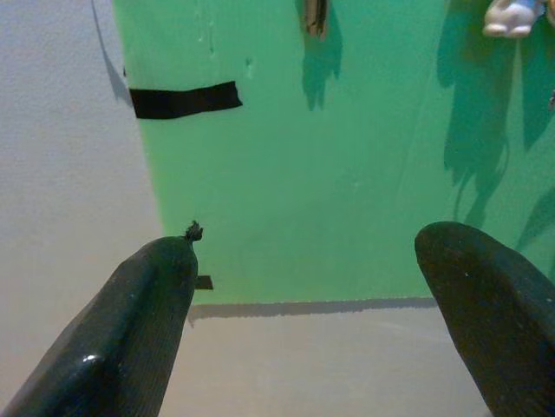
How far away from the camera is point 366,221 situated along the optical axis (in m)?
0.260

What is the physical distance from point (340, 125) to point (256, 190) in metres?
0.069

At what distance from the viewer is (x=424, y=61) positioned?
0.199 meters

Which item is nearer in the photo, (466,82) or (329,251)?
(466,82)

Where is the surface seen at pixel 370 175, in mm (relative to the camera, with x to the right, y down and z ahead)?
(61, -23, 238)

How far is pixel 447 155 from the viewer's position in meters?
0.232

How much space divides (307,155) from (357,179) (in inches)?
1.55

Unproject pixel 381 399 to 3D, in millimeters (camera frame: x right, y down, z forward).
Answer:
(124, 233, 435)

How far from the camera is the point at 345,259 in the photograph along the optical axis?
0.922ft

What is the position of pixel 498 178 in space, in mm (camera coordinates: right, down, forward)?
(151, -22, 244)

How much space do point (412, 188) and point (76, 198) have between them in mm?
233

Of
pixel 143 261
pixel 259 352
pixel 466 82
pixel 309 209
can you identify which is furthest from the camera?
pixel 259 352

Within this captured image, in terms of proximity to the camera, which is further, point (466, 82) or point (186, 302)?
point (466, 82)

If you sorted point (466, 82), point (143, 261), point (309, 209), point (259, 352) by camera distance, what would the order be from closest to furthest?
point (143, 261) → point (466, 82) → point (309, 209) → point (259, 352)

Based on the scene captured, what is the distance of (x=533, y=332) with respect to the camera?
0.197 feet

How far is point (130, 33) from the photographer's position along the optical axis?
0.184 m

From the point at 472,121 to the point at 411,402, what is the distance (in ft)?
1.236

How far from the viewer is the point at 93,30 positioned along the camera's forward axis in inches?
7.32

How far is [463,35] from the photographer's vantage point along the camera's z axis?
0.625 feet

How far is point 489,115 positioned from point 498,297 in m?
0.187

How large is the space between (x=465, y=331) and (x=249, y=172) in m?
0.172

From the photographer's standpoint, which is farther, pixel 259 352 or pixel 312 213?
pixel 259 352

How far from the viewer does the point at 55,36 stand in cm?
18.8
